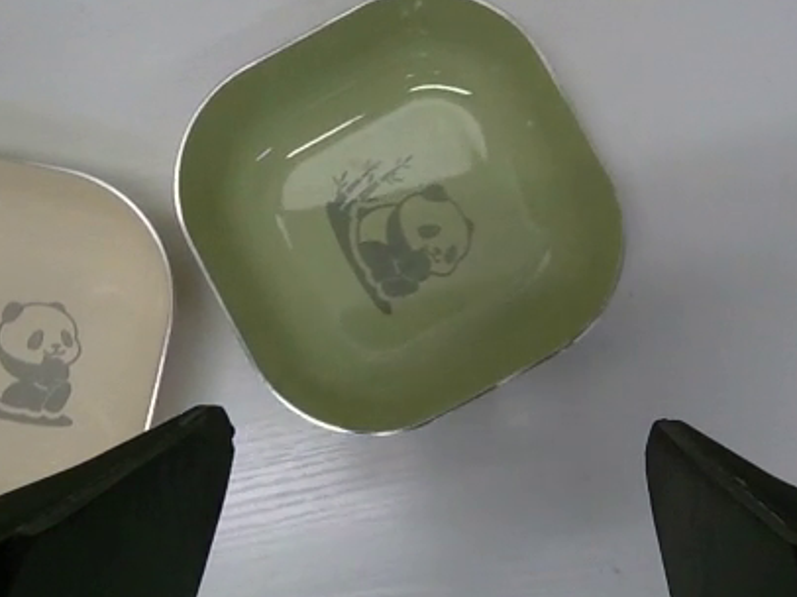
<question>If air were blown at the cream plate at pixel (4, 291) from the photo's middle outward, which way would the cream plate at pixel (4, 291) be pushed, left or right?
[a] left
[b] right</question>
<answer>a</answer>
<question>Which side of centre would the cream plate at pixel (4, 291) appear on in a copy of this photo wrongly mirrored left-to-right once, left or right?
[a] left
[b] right</question>
<answer>b</answer>
